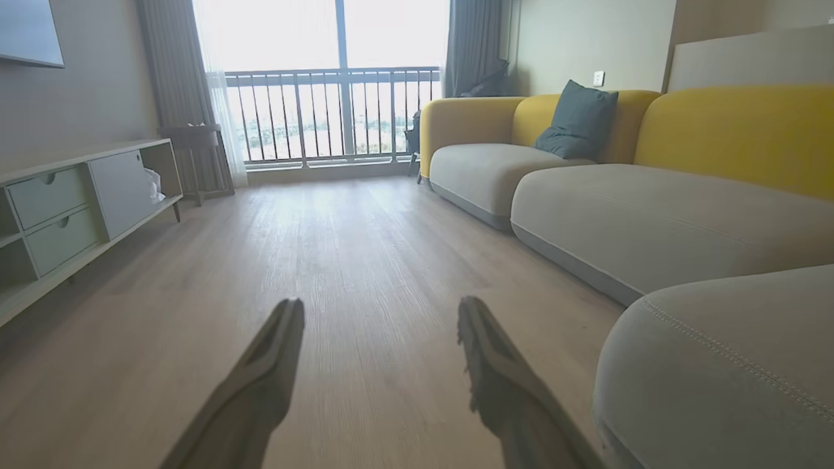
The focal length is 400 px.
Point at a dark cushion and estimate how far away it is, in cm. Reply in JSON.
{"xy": [573, 138], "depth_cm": 180.5}
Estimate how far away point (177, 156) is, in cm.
267.5
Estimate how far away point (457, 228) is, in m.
1.988
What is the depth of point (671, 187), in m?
1.174
